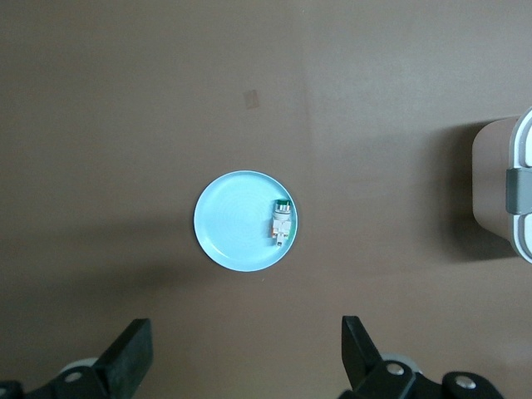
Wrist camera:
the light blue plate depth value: 587 millimeters
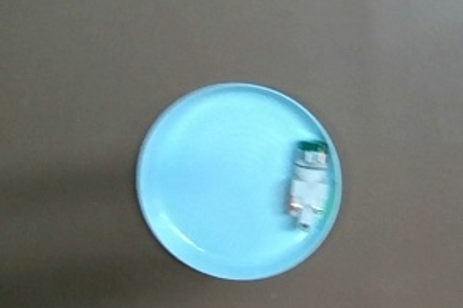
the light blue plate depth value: 571 millimeters
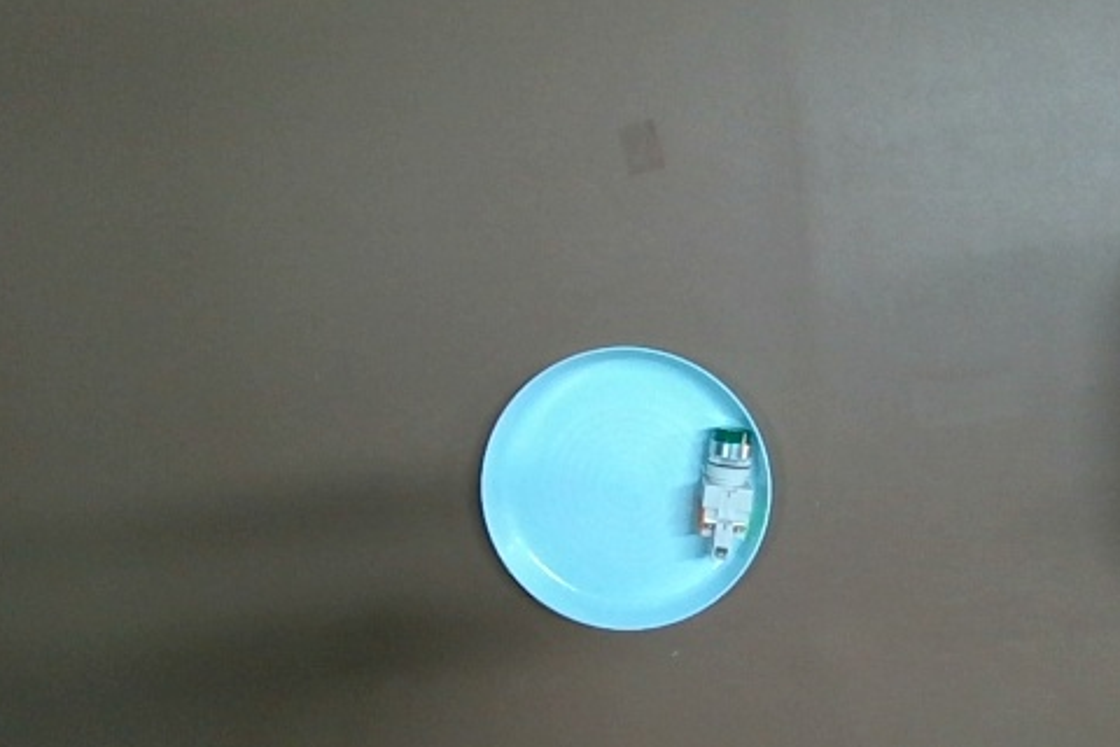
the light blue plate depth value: 587 millimeters
